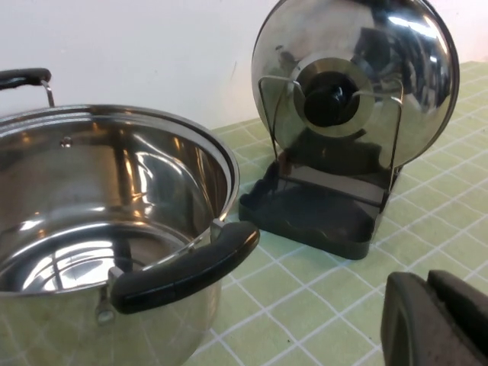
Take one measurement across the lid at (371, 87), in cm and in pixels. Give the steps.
Actual size ≈ 21.8 cm
Edges: (253, 87), (457, 87)
Size in the image = 457 - 253 = 204 px
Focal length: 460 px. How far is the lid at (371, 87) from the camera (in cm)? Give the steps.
Distance = focal length × actual size / size in the image = 460 × 21.8 / 204 = 49.2 cm
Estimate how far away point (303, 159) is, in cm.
58.4
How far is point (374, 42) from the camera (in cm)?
44.1
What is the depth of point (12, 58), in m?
0.477
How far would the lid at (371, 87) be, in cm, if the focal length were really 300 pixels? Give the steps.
Distance = focal length × actual size / size in the image = 300 × 21.8 / 204 = 32.1 cm
